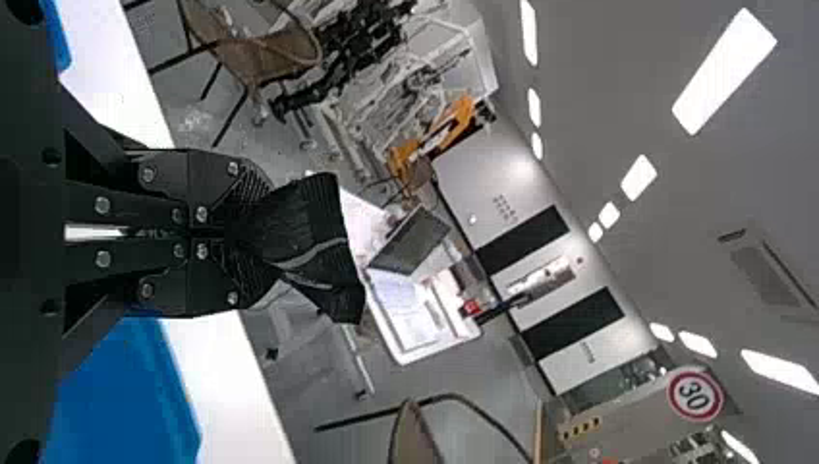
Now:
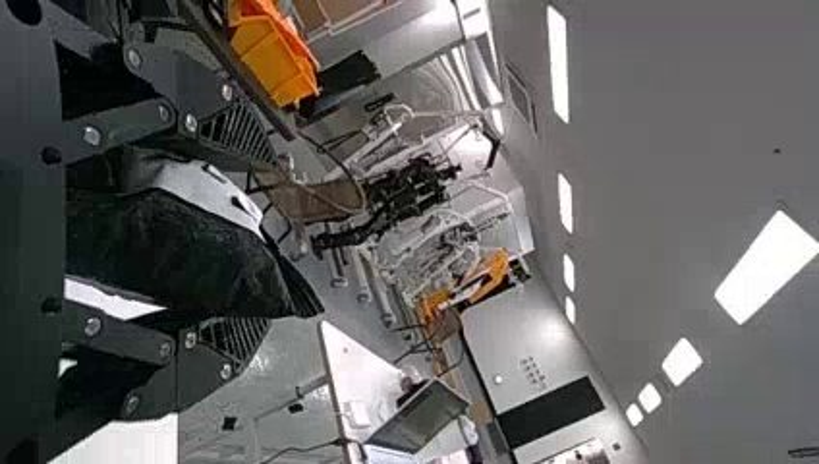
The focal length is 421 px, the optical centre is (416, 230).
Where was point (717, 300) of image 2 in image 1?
[673, 113]
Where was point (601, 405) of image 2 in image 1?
[566, 228]
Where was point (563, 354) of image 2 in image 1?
[531, 188]
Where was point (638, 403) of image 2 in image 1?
[598, 221]
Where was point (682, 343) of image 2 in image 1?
[640, 160]
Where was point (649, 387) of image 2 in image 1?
[609, 205]
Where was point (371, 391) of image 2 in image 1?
[365, 231]
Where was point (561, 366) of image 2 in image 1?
[529, 199]
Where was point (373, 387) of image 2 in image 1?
[366, 228]
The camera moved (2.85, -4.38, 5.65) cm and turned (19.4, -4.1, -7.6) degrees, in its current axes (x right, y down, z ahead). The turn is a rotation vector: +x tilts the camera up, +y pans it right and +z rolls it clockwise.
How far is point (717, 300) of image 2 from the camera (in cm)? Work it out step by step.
In image 1: (673, 113)
Lens distortion: small
With the camera's turn undone = (673, 113) rotated by (-19.4, 4.1, 7.6) degrees = (714, 294)
Shift in y = 294 - 300 = -6 px, too small to triangulate
Depth by eye: about 337.8 cm
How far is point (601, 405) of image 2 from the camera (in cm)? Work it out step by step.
In image 1: (566, 228)
Lens distortion: small
With the camera's turn undone = (566, 228) rotated by (-19.4, 4.1, 7.6) degrees = (601, 403)
Shift in y = 403 - 405 = -2 px, too small to triangulate
Depth by eye: about 780.1 cm
